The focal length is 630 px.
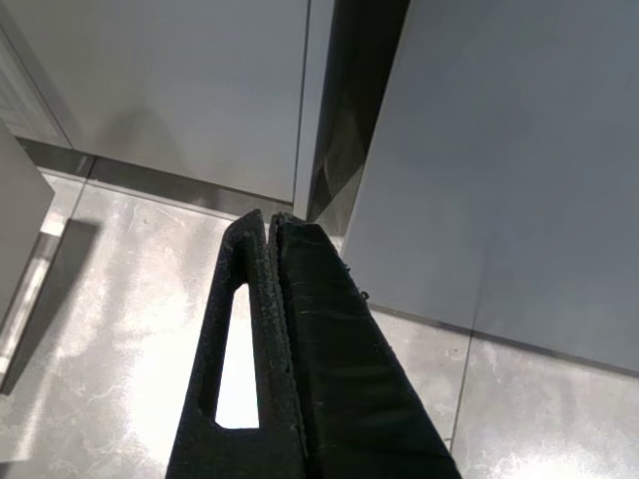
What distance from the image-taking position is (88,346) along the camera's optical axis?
797mm

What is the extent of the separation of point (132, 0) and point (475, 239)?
0.355 metres

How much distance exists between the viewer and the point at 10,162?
64.6 centimetres

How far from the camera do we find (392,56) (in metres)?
0.415

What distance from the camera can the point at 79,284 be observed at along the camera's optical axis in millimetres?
827

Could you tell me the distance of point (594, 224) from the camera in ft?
1.653

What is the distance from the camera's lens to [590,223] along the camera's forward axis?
1.658ft

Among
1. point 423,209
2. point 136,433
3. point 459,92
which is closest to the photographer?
point 459,92

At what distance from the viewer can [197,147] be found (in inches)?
28.27

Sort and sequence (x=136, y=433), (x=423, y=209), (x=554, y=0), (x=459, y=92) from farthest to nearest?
(x=136, y=433) → (x=423, y=209) → (x=459, y=92) → (x=554, y=0)

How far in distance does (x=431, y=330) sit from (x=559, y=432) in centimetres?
19.6

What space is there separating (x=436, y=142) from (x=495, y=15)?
4.92 inches

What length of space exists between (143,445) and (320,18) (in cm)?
54.8

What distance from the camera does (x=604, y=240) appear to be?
52.2cm

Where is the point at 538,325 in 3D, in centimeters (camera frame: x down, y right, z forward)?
(9.5, 24.0, 74.8)

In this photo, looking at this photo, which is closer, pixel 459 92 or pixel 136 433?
pixel 459 92

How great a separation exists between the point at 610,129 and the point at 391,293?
407 millimetres

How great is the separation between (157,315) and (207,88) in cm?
34.0

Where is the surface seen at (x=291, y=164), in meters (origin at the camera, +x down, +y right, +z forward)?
(-0.083, -0.032, 0.705)

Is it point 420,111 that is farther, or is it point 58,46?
point 58,46

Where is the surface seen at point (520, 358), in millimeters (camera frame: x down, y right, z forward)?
(152, 253, 857)

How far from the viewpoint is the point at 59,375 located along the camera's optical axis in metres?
0.782

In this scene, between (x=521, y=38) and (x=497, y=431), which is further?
(x=497, y=431)
